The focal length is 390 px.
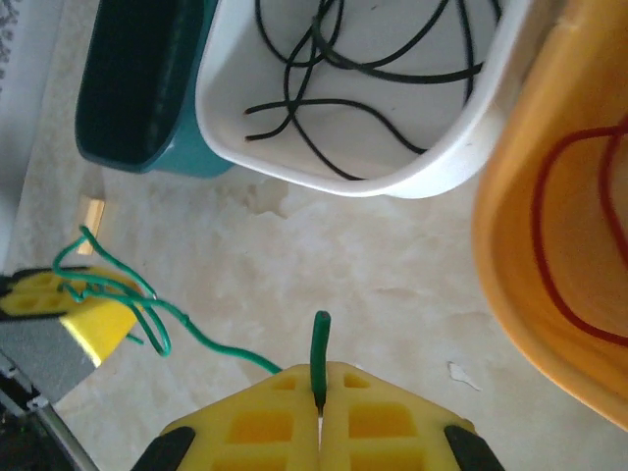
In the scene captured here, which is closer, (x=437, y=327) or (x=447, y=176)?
(x=447, y=176)

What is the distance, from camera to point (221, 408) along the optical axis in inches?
2.75

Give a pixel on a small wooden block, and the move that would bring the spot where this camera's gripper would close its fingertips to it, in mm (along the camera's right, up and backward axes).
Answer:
(89, 211), offset (-234, 65, -306)

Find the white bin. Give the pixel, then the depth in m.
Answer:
(462,137), 0.124 m

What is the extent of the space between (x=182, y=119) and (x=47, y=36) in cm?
59.5

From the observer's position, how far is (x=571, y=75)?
119mm

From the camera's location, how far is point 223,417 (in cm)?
6.7

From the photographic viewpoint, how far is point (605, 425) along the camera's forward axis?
143 millimetres

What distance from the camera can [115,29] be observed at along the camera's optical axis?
319 mm

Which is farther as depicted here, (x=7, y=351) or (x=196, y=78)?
(x=196, y=78)

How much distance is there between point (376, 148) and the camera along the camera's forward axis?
213 mm

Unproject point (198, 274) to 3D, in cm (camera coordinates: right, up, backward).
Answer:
(-8.9, -2.7, -29.8)

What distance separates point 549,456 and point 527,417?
0.015m

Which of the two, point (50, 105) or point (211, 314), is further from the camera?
point (50, 105)

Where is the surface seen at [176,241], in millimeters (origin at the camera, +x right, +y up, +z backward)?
(-115, -2, -322)

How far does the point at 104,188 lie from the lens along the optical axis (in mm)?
413

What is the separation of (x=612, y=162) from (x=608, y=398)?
0.095 metres

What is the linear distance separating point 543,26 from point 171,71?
318 millimetres

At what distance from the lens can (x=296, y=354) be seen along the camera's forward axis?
9.18 inches
